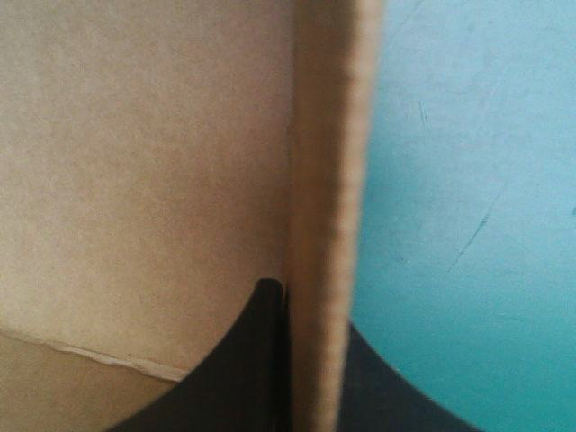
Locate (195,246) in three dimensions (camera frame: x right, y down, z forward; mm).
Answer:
(-37, 21, 182)

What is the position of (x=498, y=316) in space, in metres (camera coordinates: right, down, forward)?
(0.094, 0.054, 0.200)

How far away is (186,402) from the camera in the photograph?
0.216ft

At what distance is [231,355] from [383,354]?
147 millimetres

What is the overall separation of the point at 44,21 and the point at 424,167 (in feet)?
0.512

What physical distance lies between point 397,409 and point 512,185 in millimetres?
148

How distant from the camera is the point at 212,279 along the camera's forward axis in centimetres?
18.5

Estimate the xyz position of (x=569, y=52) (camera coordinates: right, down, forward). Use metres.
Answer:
(0.109, -0.055, 0.173)

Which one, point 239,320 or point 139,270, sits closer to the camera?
point 239,320

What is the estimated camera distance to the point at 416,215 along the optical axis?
0.193m

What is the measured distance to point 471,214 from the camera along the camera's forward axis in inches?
7.50

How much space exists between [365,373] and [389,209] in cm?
12.4

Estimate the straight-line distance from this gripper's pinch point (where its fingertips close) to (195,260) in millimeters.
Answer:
73

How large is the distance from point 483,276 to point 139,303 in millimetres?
149

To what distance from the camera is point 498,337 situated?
0.662ft

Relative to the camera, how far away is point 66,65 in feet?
0.534

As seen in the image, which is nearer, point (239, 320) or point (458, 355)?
point (239, 320)

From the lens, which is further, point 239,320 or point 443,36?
point 443,36

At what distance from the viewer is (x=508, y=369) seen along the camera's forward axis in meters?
0.205

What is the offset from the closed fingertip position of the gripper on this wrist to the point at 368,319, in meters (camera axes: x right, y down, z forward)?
(0.036, 0.025, 0.083)

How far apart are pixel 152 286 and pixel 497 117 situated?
158 millimetres

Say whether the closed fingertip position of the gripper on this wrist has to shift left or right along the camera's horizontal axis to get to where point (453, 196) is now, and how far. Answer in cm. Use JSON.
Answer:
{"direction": "right", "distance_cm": 6.9}

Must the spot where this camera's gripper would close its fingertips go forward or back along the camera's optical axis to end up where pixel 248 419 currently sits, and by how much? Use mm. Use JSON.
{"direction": "back", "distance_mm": 62}

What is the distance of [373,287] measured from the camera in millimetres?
202

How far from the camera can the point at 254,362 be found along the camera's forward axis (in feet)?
0.259
